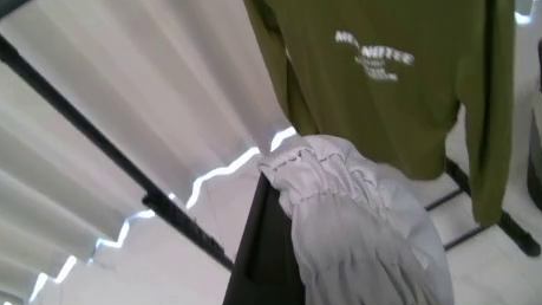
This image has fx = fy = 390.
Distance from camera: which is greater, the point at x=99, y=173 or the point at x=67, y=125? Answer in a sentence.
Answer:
Of the point at x=99, y=173 and the point at x=67, y=125, the one sitting further away is the point at x=99, y=173.
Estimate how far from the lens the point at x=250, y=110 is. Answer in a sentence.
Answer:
The distance from the camera to the point at x=250, y=110 is 155 cm.
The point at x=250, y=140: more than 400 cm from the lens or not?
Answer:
no
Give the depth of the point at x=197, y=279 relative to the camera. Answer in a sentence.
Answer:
The point at x=197, y=279 has a depth from the camera of 142 cm.
